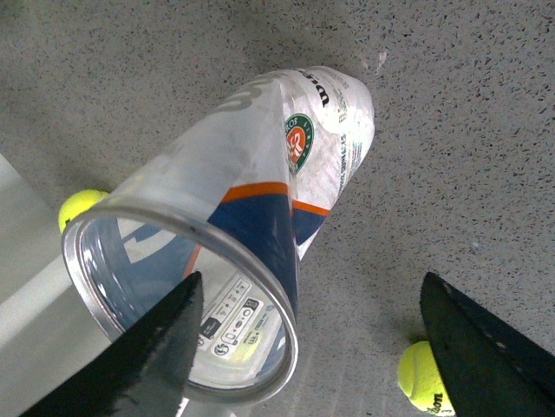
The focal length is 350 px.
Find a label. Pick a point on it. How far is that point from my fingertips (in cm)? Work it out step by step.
Where the fingertips would meet: pixel (307, 286), depth ~ 10.2 cm
Label: pixel (299, 129), depth ~ 15.8 cm
Ahead = object depth - fingertip depth = 15.8 - 10.2 = 5.6 cm
Right of the fingertips ~ 0.1 cm
Down from the fingertips ~ -6.0 cm
Straight-line distance = sqrt(ahead**2 + right**2 + down**2) = sqrt(5.6**2 + 0.1**2 + (-6.0)**2) = 8.2 cm
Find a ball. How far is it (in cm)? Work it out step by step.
Location: (85, 199)
Opposite edges: (58, 221), (95, 190)
Span in pixels = sqrt((95 - 58)**2 + (221 - 190)**2) = 48 px
Real span ~ 5.0 cm
Distance from the camera = focal length * real span / span in pixels = 350 * 5.0 / 48 = 36.5 cm
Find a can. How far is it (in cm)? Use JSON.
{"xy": [238, 191], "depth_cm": 9.8}
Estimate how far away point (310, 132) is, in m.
0.17
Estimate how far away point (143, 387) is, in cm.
6.9
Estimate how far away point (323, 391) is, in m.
0.49
